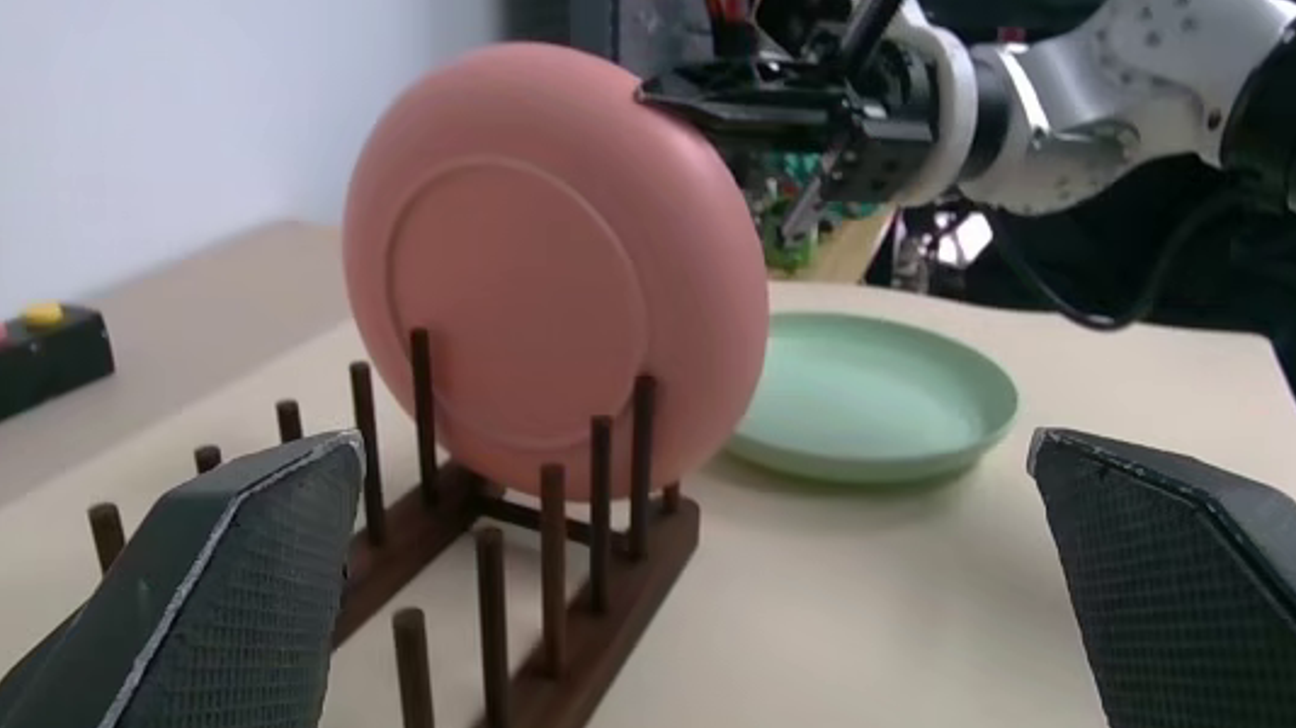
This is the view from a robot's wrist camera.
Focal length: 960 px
Query: how wide is the pink plate at (x=537, y=219), more than 73 mm? Return a boolean.
Result: True
Query: distance from camera to the pink plate at (x=537, y=219)?
Result: ~309 mm
Query: How far into the scene is the green plate at (x=865, y=401), counting from the camera?
Result: ~511 mm
